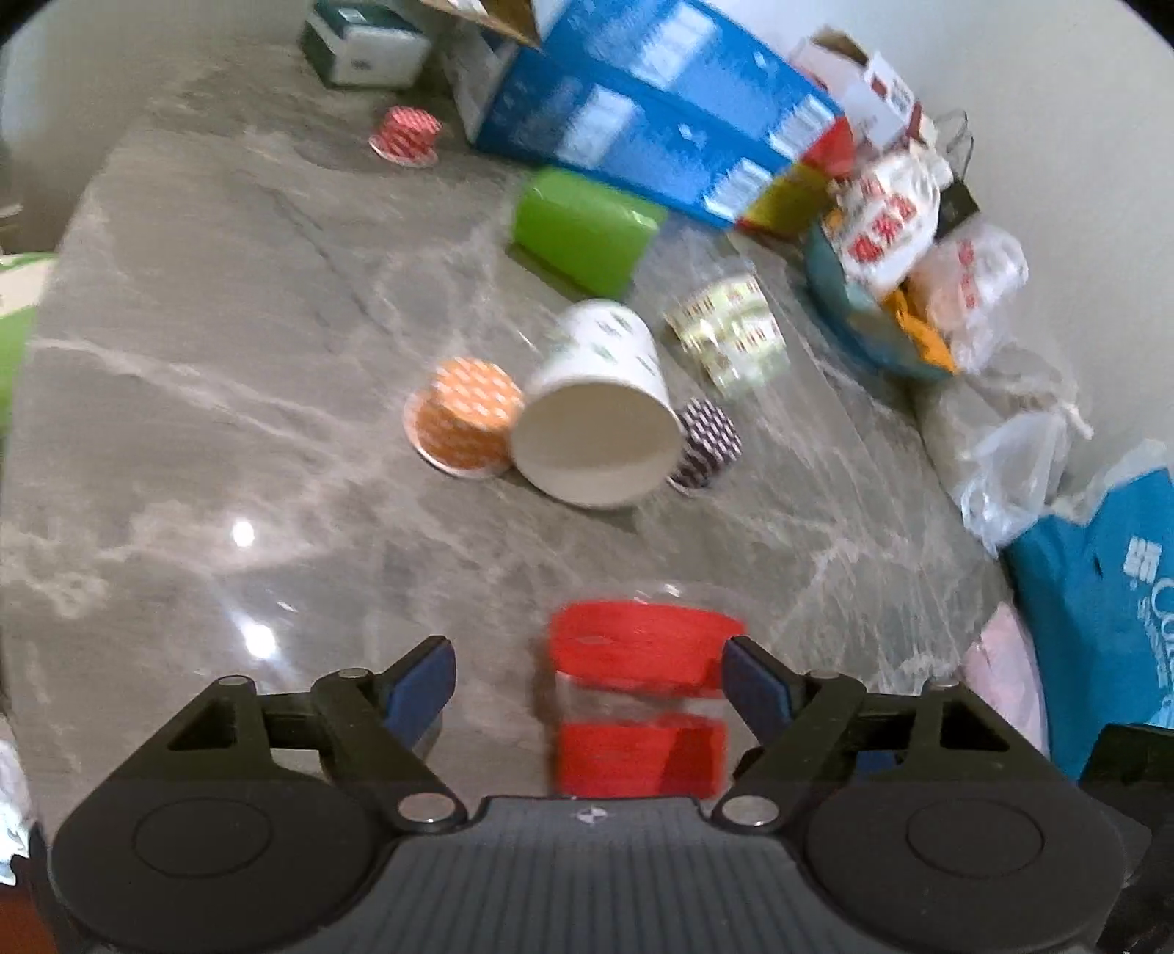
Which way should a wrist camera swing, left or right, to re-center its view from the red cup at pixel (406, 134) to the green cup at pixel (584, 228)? right
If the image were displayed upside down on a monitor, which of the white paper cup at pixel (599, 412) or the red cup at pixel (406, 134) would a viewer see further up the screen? the white paper cup
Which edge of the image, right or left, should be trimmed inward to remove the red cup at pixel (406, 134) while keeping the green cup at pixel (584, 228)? left
